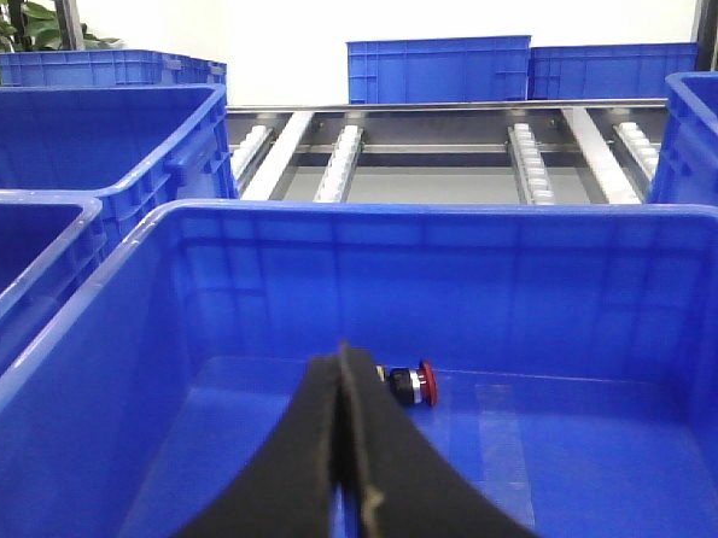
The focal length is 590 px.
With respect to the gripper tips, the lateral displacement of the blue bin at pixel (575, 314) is 190 millimetres to the right.
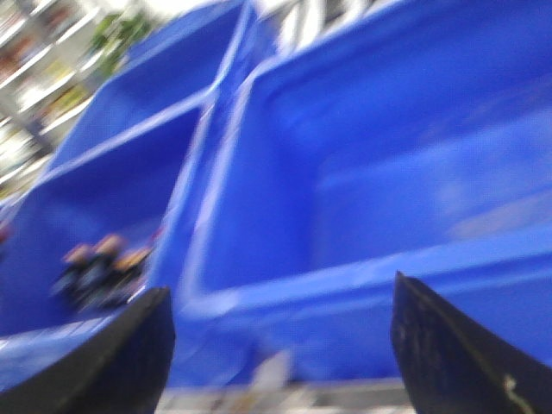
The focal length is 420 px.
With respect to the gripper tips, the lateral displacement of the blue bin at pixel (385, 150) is 135 millimetres to the right.
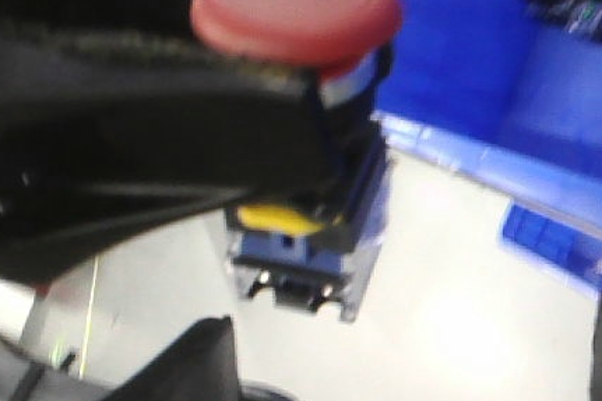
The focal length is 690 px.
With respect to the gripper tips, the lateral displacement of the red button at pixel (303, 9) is 21 millimetres to the left.
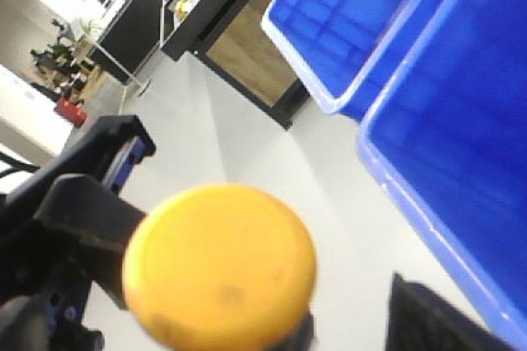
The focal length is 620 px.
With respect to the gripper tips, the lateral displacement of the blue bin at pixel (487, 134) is 198 millimetres to the right.
